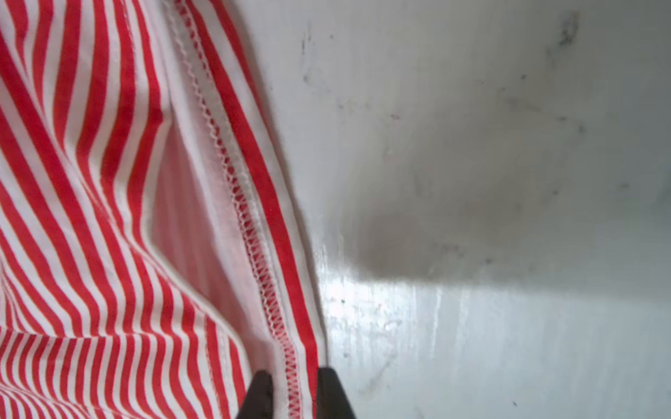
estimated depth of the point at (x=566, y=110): 8.9cm
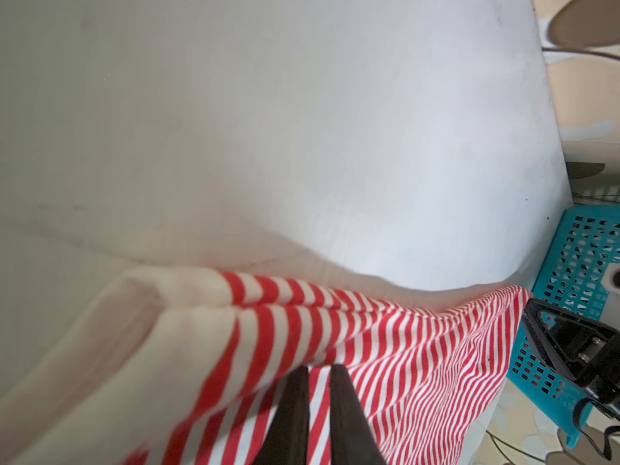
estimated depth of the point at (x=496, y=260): 23.2cm
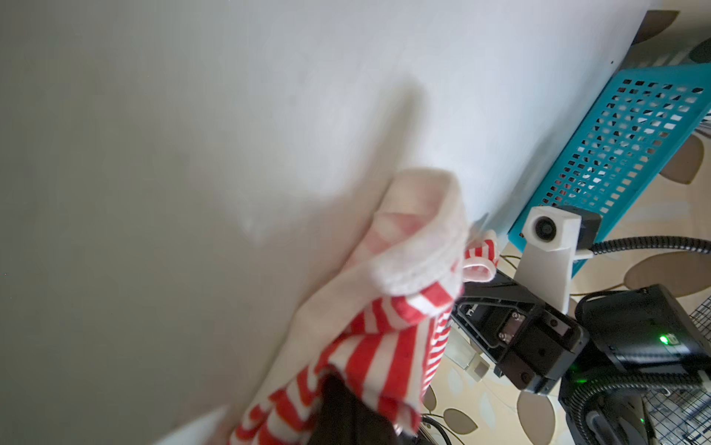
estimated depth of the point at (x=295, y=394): 6.7cm
